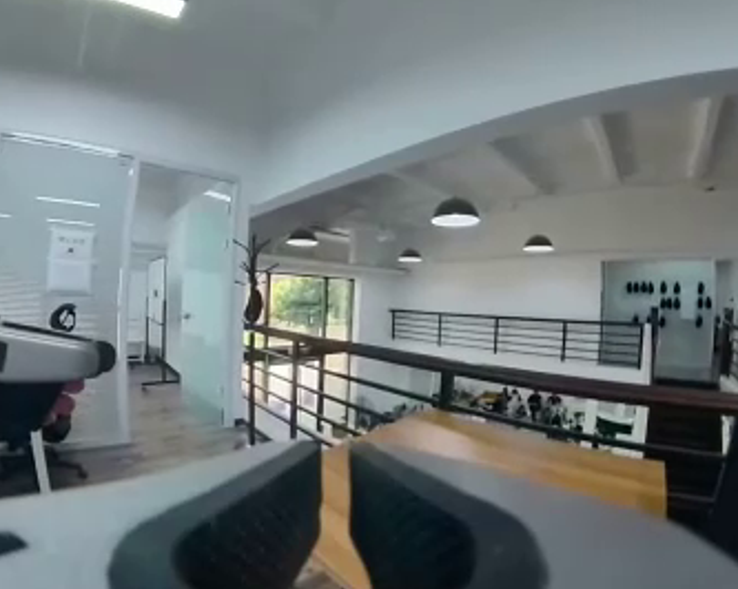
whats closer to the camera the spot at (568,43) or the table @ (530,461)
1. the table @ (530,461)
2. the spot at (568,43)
1

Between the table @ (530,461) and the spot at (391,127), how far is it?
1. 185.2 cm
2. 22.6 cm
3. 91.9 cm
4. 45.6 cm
1

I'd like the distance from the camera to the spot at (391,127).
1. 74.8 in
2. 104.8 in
1

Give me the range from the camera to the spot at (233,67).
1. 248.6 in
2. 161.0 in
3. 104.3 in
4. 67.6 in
3

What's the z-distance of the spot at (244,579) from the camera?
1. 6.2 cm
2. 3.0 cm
1

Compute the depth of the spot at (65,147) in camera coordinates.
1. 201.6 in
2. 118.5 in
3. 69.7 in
3

